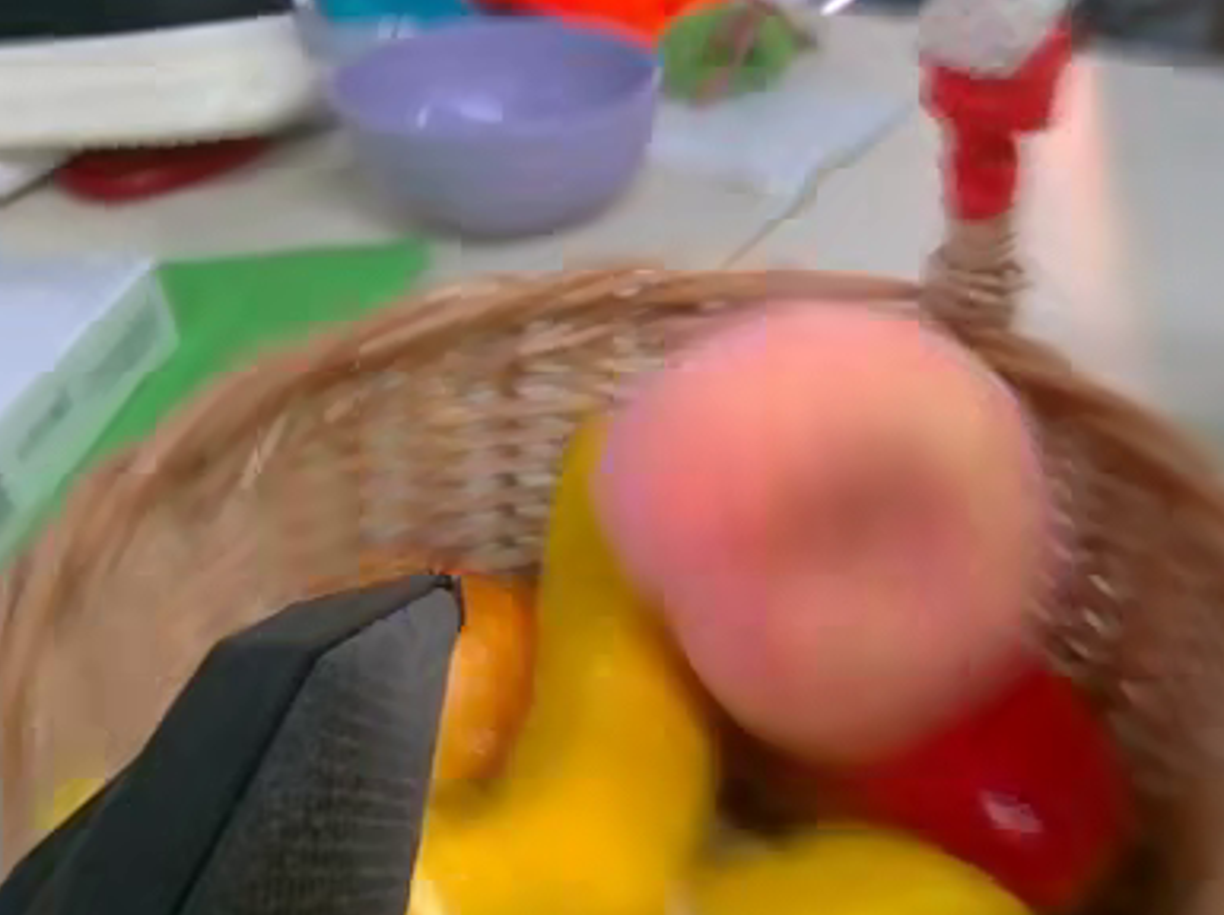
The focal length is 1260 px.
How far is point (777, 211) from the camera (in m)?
0.54
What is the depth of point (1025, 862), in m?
0.21
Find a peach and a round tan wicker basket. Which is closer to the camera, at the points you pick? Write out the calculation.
Peach: pixel (818, 490), depth ~ 19.5 cm
Round tan wicker basket: pixel (395, 436), depth ~ 26.0 cm
Depths: 19.5 < 26.0
Answer: peach
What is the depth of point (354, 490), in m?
0.26
